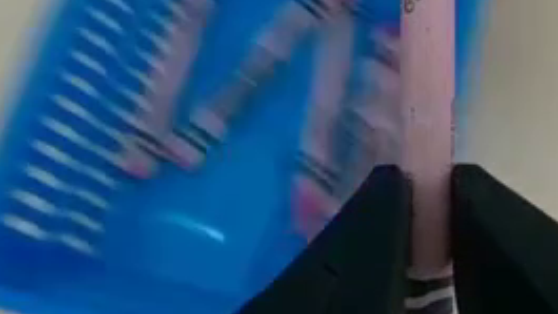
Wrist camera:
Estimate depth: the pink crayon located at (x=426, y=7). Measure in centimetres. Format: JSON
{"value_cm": 9.5}
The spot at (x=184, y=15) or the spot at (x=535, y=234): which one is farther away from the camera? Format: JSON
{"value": "spot at (x=184, y=15)"}
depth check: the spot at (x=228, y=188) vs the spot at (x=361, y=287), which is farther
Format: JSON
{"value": "spot at (x=228, y=188)"}
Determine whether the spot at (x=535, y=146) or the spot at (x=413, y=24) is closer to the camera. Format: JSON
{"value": "spot at (x=413, y=24)"}
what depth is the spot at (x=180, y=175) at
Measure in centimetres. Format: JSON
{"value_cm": 23.1}
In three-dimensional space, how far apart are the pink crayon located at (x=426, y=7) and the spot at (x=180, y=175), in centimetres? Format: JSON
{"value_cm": 14.9}
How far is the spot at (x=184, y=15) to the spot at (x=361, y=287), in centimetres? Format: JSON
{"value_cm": 18.7}
